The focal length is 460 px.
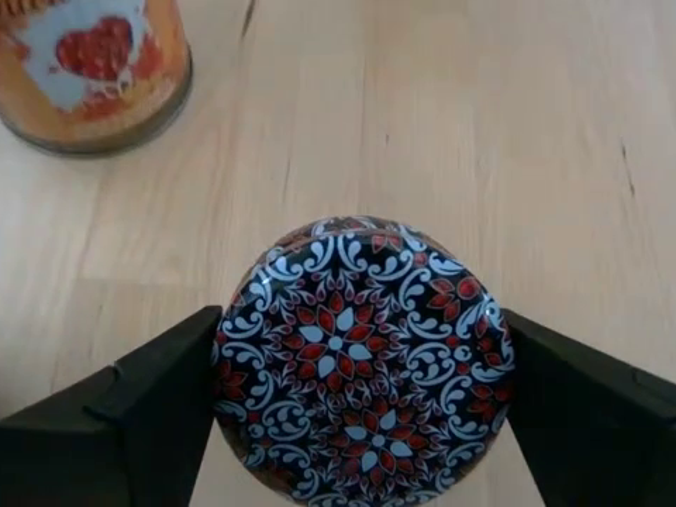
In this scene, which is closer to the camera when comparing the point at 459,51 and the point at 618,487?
the point at 618,487

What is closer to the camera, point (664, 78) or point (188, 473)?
point (188, 473)

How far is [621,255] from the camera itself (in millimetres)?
180

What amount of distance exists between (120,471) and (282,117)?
146mm

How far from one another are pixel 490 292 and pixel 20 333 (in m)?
0.159

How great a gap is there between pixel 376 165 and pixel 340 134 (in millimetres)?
19

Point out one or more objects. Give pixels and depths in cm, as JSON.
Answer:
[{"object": "round red-and-black patterned tin", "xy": [364, 359], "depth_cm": 8.5}]

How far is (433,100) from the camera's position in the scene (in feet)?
0.631

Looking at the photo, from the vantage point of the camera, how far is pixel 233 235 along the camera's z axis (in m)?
0.161

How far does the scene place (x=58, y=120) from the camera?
0.459ft

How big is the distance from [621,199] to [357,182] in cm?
10.9

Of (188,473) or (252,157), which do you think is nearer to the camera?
(188,473)

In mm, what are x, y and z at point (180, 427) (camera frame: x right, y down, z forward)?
(-27, 30, 78)

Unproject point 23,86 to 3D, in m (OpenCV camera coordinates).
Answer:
(-0.090, -0.048, 0.125)

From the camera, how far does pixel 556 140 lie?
0.638 ft

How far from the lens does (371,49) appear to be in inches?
7.74

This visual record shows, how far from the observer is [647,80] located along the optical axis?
0.696ft

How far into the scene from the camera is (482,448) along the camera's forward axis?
0.089 metres
